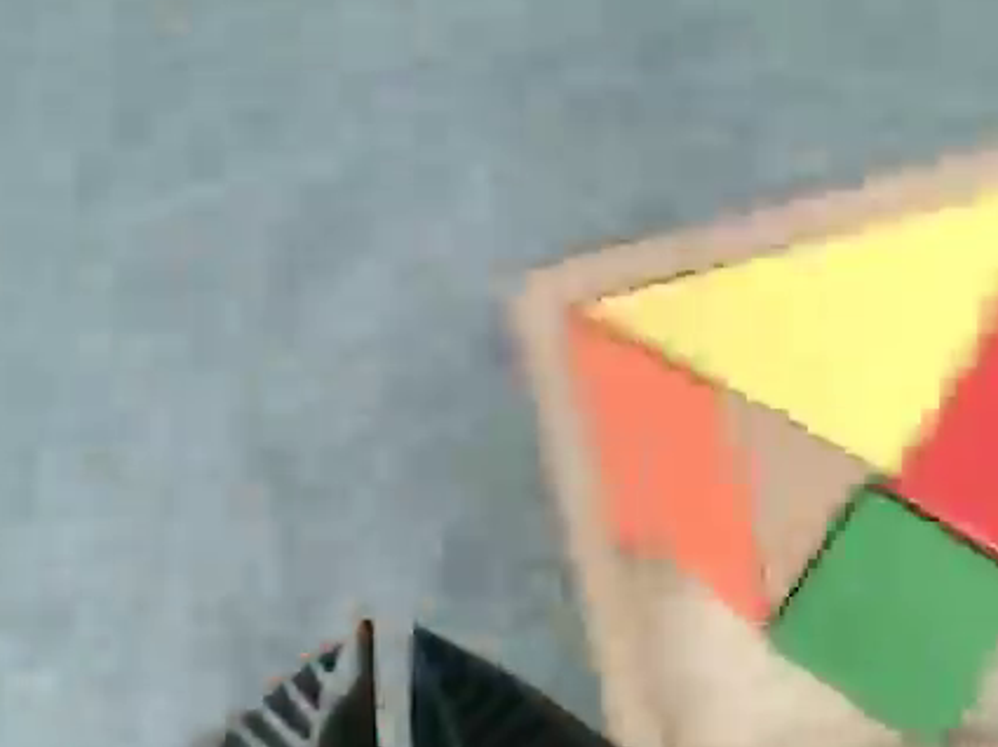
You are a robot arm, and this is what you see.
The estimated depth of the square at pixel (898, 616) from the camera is 0.181 metres.
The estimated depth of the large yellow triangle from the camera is 0.184 metres.
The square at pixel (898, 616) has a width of 0.032 metres.
